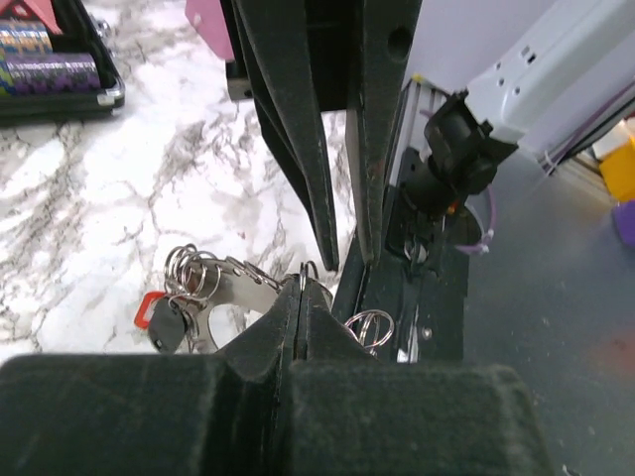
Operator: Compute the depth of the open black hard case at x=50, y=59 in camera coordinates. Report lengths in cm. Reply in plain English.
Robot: I'd say 33.7 centimetres.
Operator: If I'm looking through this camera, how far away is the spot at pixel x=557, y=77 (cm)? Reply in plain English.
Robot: Depth: 33.0 centimetres.
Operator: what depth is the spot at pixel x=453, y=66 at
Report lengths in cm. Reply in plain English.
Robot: Looks like 65.9 centimetres.
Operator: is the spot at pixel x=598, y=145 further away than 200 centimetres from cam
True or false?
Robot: false
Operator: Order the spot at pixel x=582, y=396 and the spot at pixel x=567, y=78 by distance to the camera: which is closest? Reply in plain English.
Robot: It looks like the spot at pixel x=567, y=78 is nearer.
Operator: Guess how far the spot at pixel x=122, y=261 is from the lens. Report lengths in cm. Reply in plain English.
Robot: 31.8 centimetres, roughly.
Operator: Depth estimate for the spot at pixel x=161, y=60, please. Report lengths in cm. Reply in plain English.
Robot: That's 46.3 centimetres.
